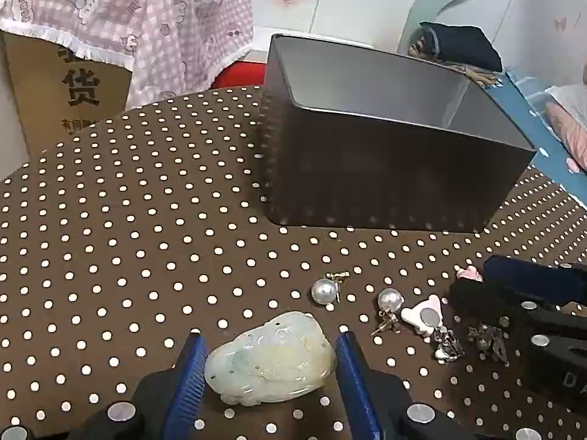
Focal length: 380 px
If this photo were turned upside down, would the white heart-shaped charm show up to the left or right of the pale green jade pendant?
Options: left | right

left

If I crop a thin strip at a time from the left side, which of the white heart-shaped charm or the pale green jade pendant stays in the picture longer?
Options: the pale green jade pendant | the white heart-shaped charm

the white heart-shaped charm

